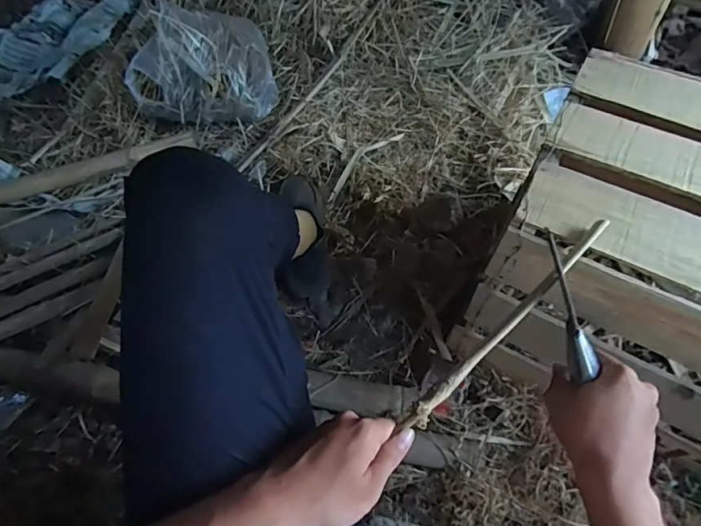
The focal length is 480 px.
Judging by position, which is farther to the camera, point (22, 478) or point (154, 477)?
point (22, 478)

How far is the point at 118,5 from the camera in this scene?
126.7 cm

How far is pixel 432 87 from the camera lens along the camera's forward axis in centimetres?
111.4

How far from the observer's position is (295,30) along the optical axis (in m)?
1.160

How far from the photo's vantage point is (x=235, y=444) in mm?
390

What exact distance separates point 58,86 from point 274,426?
1103 mm

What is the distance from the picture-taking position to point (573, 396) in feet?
1.488

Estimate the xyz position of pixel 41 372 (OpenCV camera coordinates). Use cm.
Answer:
(-45.7, 16.1, 68.0)

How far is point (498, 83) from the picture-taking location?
3.659ft

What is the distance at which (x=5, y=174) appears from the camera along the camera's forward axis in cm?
93.0

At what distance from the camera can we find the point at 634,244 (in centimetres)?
50.4

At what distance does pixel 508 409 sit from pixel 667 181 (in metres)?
0.363

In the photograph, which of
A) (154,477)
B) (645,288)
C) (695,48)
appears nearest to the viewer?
(154,477)

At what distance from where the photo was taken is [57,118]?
1.041m

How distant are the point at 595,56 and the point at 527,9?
65.8 centimetres

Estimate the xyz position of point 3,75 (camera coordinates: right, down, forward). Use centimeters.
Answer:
(-90.3, -48.9, 115.9)

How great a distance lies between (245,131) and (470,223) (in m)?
0.505

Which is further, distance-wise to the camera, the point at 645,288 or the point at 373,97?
the point at 373,97

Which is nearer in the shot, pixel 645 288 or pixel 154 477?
pixel 154 477

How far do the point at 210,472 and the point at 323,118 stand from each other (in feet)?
2.670

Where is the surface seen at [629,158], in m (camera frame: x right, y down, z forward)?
(0.316, -0.120, 0.566)

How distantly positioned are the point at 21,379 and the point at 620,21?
140.7cm

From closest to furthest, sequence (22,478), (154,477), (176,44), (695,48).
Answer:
(154,477), (22,478), (176,44), (695,48)
